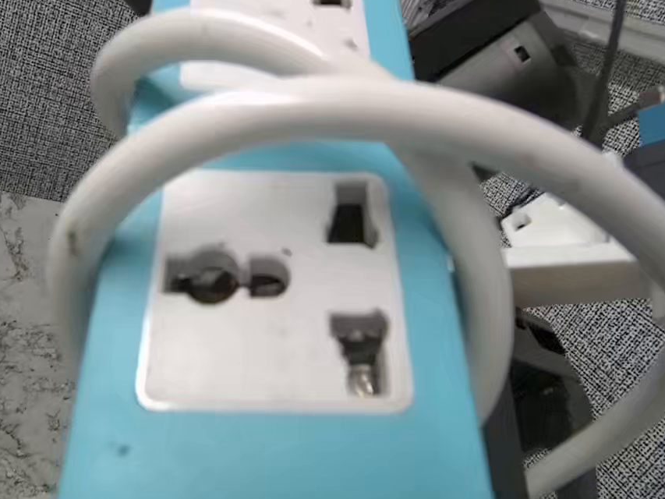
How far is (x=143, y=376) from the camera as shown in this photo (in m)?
0.063

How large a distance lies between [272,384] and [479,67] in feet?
0.551

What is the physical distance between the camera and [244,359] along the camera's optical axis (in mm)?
65

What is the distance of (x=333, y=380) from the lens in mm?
65

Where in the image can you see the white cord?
(351, 107)

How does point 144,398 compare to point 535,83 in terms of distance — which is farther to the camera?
point 535,83

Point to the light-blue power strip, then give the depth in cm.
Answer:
(271, 456), 6.0 cm

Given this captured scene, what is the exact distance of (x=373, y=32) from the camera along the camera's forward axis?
0.095 metres

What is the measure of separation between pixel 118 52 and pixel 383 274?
52mm

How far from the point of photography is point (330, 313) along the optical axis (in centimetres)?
7.0

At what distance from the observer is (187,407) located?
0.202 feet

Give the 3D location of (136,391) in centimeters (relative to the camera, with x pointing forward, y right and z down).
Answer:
(6.2, -2.4, 1.6)

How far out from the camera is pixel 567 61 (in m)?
0.198

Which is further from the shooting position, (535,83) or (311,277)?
(535,83)

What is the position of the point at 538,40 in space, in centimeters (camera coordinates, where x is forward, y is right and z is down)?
(19.4, 7.3, -7.0)

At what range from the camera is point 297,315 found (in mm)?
69

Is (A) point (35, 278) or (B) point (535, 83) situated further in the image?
(A) point (35, 278)
